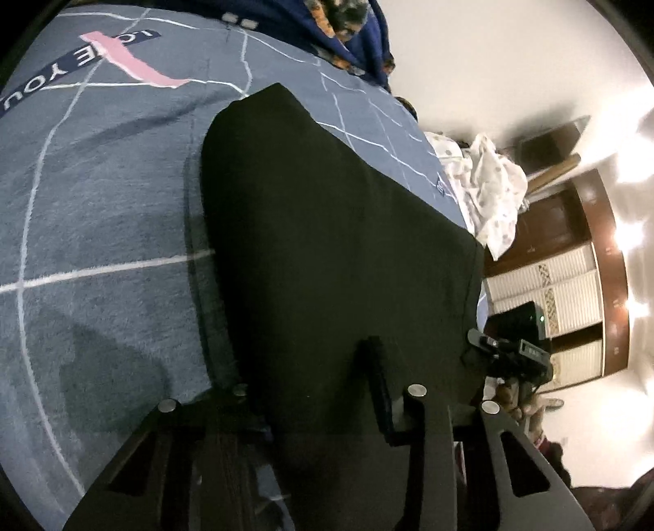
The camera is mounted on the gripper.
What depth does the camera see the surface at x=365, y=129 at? around 27.7 cm
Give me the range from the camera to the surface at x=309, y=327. around 10.3 cm
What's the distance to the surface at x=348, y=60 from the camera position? around 29.8 cm
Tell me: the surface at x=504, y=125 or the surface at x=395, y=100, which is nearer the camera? the surface at x=395, y=100
